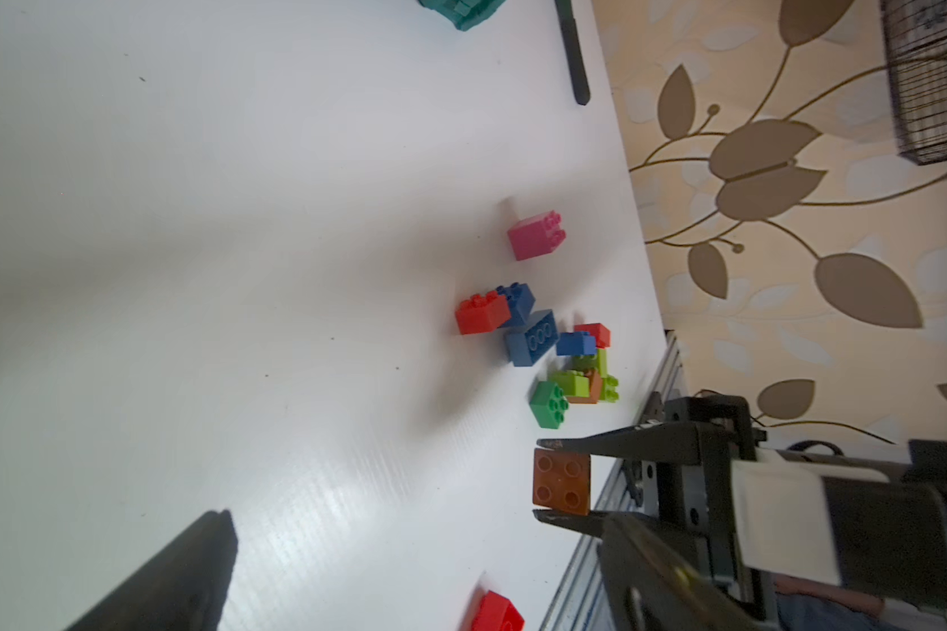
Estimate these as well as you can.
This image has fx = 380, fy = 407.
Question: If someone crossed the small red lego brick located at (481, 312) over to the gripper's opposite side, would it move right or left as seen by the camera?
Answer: Left

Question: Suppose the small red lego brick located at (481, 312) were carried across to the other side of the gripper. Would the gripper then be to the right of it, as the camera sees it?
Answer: Yes

